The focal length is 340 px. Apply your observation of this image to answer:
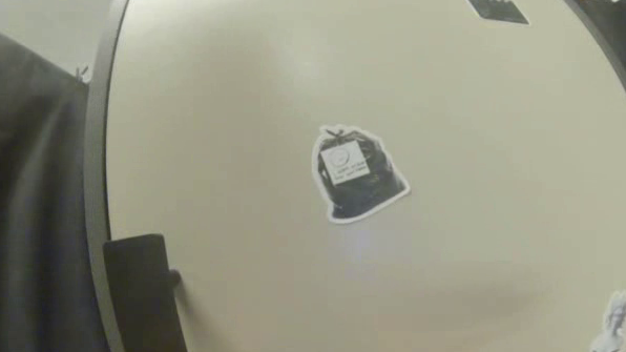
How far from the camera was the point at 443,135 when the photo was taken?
156 millimetres

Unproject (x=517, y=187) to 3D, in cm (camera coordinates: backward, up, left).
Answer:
(-15.0, -0.1, -10.0)

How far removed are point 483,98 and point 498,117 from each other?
1.3 centimetres

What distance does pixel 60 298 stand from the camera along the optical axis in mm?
534

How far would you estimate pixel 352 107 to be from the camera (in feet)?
0.521

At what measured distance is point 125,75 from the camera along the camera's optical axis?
0.169 metres

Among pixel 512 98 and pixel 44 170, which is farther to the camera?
pixel 44 170

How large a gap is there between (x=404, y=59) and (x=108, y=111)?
0.156 meters

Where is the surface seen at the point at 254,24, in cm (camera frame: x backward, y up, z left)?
(-17.0, 9.7, 3.1)

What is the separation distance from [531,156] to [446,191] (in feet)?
0.181

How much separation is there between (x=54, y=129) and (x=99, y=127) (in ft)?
2.484

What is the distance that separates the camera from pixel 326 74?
16.2 centimetres

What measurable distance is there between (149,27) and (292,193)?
0.495ft

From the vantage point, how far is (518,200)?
14.8 cm

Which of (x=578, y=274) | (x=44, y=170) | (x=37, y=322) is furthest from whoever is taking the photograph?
(x=44, y=170)

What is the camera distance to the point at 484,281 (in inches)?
5.57

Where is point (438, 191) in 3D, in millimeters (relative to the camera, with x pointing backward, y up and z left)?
(-151, -6, -57)

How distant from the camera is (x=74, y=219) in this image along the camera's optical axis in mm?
659

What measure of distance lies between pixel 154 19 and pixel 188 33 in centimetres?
3.5

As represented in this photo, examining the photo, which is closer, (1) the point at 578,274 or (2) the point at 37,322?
(1) the point at 578,274

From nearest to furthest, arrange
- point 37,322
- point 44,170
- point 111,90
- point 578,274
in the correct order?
point 578,274 → point 111,90 → point 37,322 → point 44,170

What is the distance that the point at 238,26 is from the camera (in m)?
0.171

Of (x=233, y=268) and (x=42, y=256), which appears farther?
(x=42, y=256)
